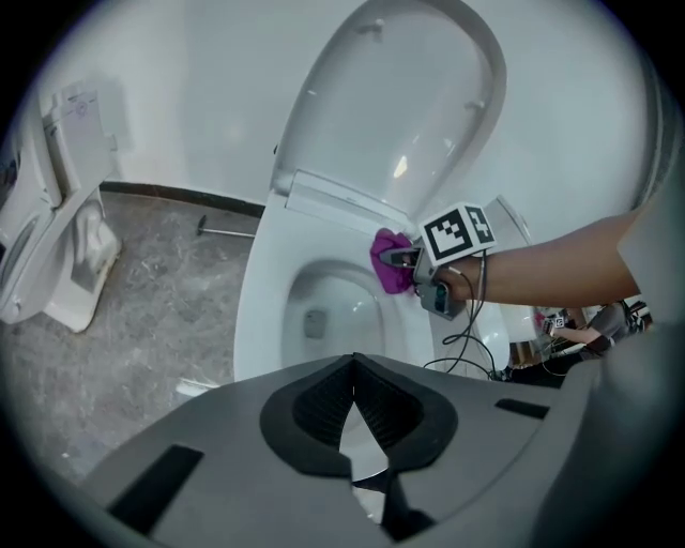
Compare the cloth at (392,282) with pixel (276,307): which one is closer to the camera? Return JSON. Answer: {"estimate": "pixel (276,307)"}
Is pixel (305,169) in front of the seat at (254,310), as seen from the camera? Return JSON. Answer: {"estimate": false}
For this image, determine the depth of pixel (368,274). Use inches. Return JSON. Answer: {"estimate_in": 15.7}
